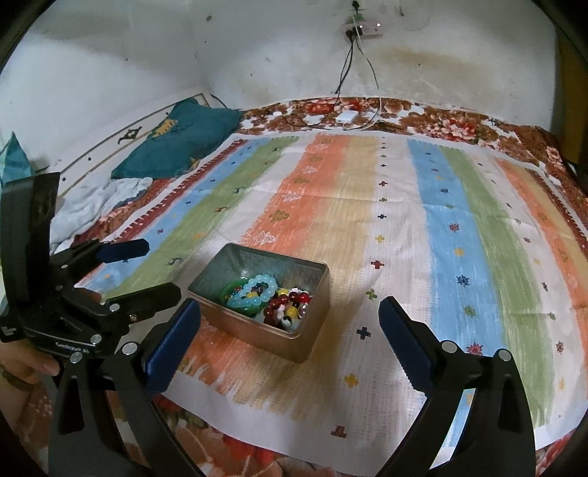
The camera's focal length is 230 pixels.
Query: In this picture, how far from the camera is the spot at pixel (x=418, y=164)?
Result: About 51.3 cm.
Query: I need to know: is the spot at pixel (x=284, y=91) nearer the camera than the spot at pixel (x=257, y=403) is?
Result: Nope.
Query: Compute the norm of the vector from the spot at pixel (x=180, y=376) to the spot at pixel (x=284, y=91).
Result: About 126.3 cm.
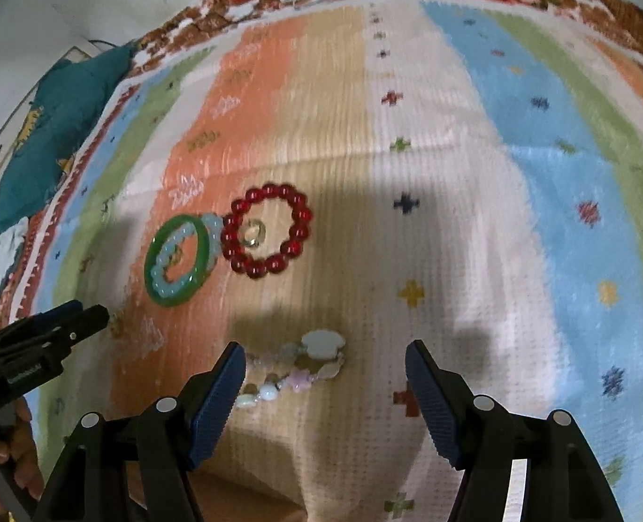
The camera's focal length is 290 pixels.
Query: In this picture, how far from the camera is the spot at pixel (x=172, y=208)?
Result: About 23.9 cm.
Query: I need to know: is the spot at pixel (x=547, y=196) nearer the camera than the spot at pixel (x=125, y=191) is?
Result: Yep.
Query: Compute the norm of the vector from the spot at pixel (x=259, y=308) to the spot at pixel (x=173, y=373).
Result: About 8.1 cm.
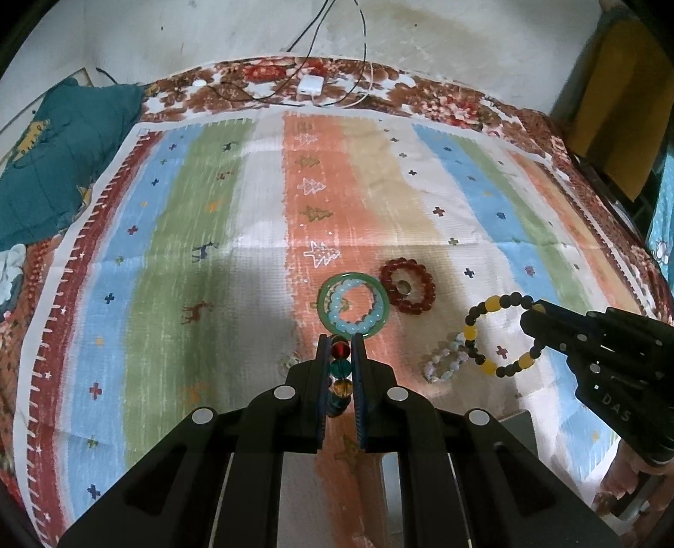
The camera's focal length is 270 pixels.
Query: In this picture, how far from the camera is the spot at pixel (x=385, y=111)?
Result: About 60.8 cm.
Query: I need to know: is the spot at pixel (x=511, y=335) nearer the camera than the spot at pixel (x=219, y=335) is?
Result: Nope.
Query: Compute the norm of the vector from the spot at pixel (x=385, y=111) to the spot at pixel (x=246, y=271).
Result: About 59.1 cm.
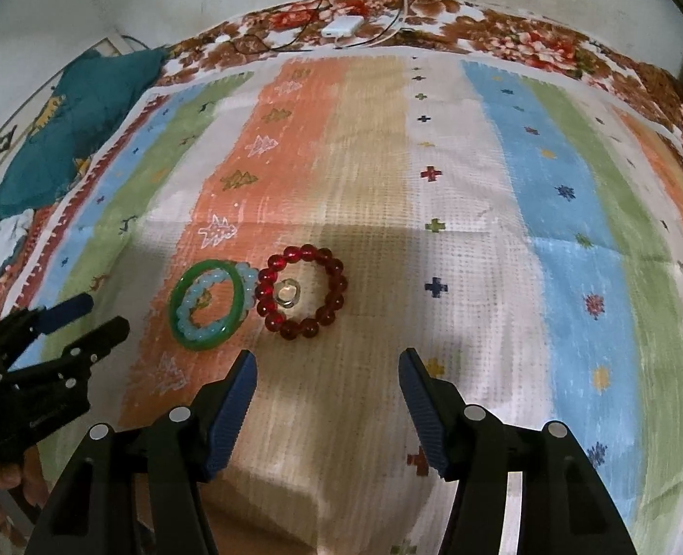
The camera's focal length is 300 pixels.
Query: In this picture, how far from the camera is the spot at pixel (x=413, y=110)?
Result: About 32.0 cm.
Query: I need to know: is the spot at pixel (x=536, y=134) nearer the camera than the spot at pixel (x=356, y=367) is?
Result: Nope.
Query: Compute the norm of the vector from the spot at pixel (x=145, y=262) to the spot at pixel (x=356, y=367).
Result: About 22.9 cm.
